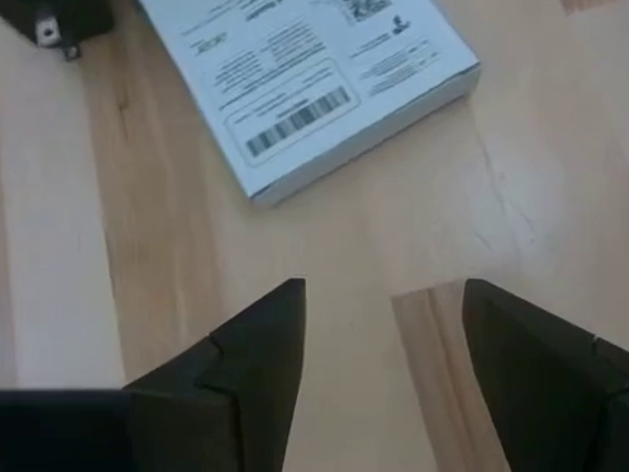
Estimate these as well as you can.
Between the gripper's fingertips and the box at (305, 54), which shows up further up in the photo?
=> The box at (305, 54) is further up in the photo.
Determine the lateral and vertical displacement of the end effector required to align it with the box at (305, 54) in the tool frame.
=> Move the gripper 2 centimeters to the left and 5 centimeters up.
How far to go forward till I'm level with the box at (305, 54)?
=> Looks like 7 centimeters.
